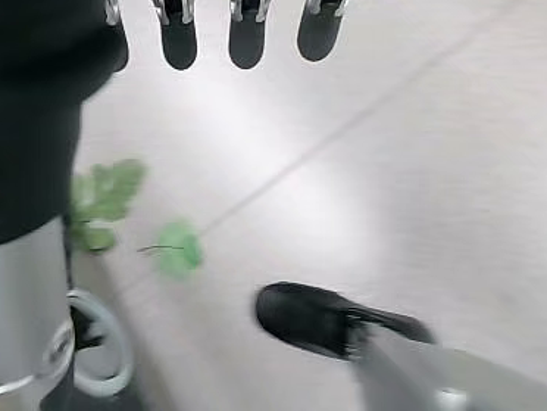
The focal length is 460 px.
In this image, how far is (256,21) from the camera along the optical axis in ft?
0.614

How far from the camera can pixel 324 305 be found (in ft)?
1.759

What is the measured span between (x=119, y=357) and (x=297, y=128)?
36.7 centimetres

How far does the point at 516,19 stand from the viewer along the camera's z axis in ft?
1.963

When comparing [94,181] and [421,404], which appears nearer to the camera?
[421,404]

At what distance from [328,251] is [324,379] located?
0.485 feet

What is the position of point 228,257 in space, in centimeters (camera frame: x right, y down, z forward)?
(-6.0, 6.9, 62.1)

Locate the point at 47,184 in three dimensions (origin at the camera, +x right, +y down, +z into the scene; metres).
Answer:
(-0.031, -0.003, 0.060)

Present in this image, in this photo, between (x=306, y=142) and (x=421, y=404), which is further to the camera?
(x=306, y=142)

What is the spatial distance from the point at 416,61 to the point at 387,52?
3.7 centimetres

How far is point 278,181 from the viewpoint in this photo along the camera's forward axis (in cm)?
62.4

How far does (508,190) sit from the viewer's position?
1.863ft

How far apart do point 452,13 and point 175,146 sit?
39.5 cm

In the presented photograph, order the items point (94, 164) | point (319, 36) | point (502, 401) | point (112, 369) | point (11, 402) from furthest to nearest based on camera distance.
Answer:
point (94, 164), point (112, 369), point (502, 401), point (319, 36), point (11, 402)

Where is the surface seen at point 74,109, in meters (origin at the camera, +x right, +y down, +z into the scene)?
(-0.027, -0.013, 0.058)

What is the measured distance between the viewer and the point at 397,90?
24.02 inches

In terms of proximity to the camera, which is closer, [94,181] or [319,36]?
[319,36]

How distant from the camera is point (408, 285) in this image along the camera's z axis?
1.883 ft

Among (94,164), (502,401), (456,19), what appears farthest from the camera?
(94,164)

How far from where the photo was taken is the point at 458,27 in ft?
1.997

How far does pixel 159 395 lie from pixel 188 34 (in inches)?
21.49

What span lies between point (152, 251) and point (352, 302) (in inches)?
10.95

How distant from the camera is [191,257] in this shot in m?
0.632
